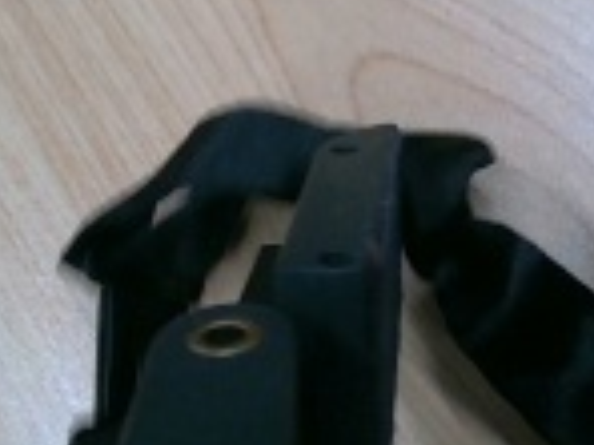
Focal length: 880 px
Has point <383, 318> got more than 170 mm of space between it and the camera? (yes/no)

No

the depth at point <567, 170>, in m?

About 0.114 m

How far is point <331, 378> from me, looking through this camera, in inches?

About 2.8 in

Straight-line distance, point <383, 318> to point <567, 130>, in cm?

About 5.5 cm

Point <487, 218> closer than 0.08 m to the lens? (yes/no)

No

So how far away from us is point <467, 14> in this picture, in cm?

About 12.8 cm

